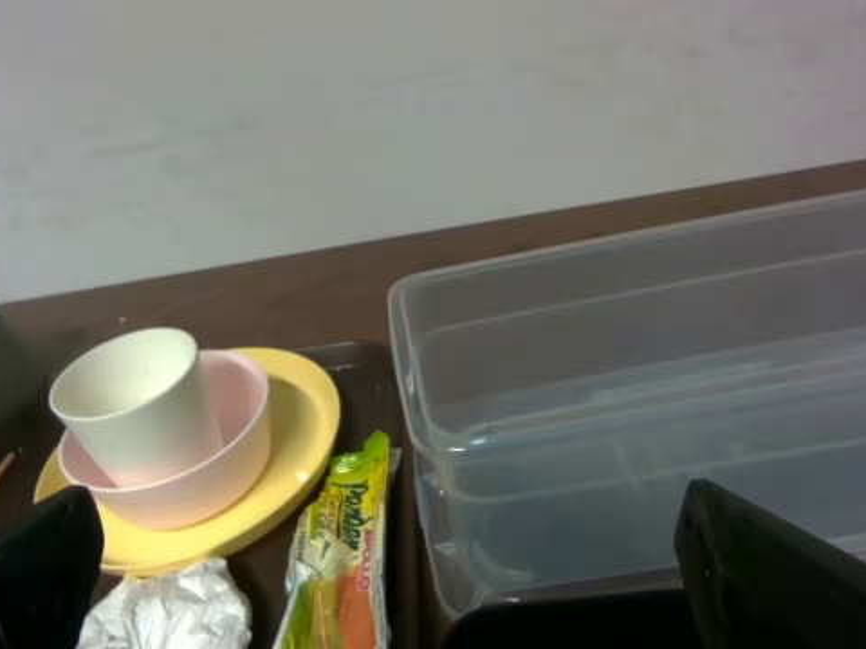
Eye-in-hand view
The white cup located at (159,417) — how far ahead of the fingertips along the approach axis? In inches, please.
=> 6
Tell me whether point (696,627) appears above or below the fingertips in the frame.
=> below
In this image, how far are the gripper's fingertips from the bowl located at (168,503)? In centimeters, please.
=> 23
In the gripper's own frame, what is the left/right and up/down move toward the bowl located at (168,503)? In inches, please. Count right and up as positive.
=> [-4, -5]
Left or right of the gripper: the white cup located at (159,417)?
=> left
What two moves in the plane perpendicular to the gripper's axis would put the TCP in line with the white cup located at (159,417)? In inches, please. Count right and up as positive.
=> [-4, -3]
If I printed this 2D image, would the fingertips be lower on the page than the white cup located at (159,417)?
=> yes
